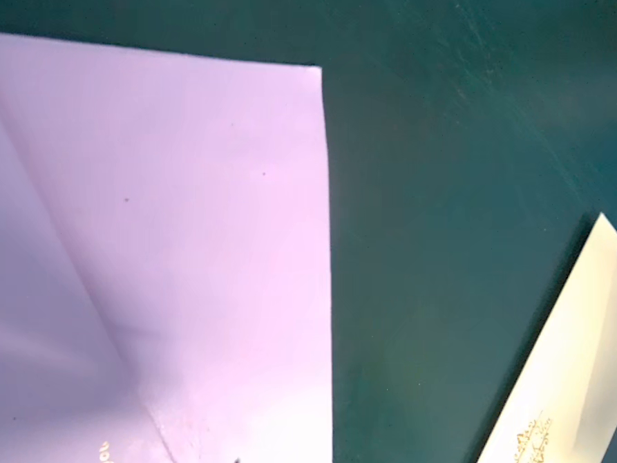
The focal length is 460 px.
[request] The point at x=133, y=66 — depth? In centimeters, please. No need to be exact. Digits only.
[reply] 11
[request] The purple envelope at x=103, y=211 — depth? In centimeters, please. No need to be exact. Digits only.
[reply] 11
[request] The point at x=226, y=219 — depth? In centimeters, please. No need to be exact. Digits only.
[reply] 13
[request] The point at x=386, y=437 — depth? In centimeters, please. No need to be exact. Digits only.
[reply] 17
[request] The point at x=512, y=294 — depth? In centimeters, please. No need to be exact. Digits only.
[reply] 21
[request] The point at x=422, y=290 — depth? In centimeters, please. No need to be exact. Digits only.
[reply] 18
